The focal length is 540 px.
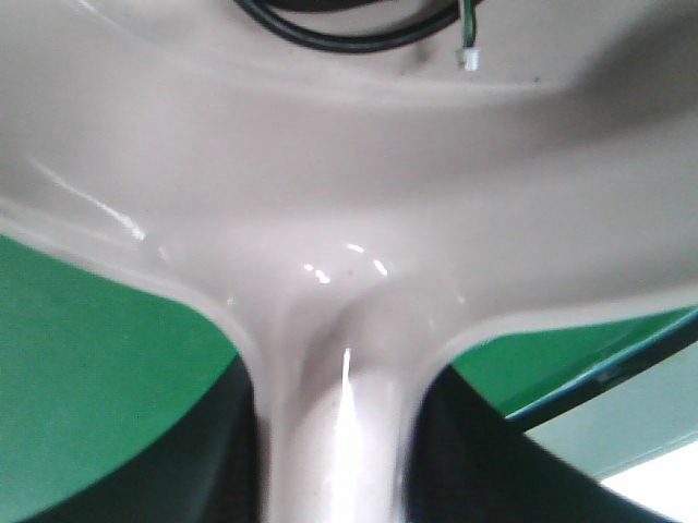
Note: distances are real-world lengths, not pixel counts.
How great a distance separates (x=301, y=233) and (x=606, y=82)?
0.081 meters

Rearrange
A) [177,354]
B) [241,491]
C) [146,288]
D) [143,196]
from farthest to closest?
[177,354]
[146,288]
[143,196]
[241,491]

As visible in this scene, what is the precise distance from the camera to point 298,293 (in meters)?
0.103

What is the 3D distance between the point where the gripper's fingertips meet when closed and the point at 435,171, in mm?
52

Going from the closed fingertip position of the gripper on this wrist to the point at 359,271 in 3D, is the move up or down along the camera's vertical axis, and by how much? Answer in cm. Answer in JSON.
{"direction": "up", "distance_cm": 2.3}

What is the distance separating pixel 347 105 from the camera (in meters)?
0.139

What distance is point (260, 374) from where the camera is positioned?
0.343 ft

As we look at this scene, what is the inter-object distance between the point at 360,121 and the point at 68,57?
0.226 feet

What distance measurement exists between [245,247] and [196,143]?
0.101 feet

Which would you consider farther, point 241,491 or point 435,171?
point 435,171

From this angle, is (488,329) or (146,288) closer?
(488,329)

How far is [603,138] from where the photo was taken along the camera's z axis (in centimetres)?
12.6

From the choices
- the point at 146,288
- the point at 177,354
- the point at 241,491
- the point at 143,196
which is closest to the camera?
the point at 241,491

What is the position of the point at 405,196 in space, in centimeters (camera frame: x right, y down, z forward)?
(1.6, -0.9, 12.3)

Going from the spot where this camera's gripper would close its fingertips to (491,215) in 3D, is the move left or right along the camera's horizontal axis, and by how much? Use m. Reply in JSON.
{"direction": "right", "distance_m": 0.035}

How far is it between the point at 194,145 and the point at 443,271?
6.4 centimetres

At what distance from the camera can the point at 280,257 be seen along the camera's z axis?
4.35 inches

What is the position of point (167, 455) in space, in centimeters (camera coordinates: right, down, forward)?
(-2.3, 3.1, 7.6)

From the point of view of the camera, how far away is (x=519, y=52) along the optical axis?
132mm

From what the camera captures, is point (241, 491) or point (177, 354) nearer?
point (241, 491)

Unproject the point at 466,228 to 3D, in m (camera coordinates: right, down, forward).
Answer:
(0.029, -0.002, 0.118)

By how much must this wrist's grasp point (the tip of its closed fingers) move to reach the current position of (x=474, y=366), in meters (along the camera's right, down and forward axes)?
(0.056, 0.022, 0.095)

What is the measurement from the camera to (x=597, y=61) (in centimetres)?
12.8

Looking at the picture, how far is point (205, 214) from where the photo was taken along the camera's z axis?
12.1 centimetres

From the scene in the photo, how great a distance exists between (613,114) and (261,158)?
8.4 cm

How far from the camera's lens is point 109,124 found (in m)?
0.119

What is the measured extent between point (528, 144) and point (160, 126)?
3.40 inches
